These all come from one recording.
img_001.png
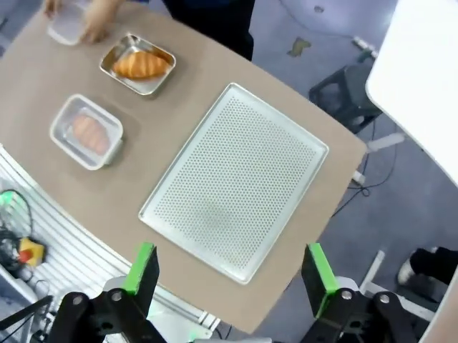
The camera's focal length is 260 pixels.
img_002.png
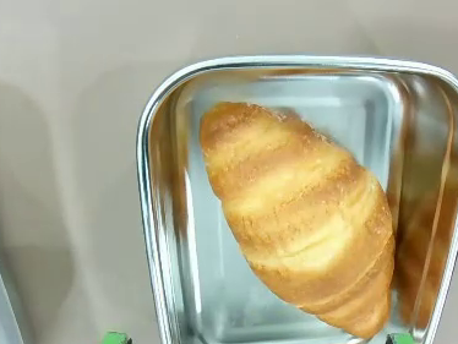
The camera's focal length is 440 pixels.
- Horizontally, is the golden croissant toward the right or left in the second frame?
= right
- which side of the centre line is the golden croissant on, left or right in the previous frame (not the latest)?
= left
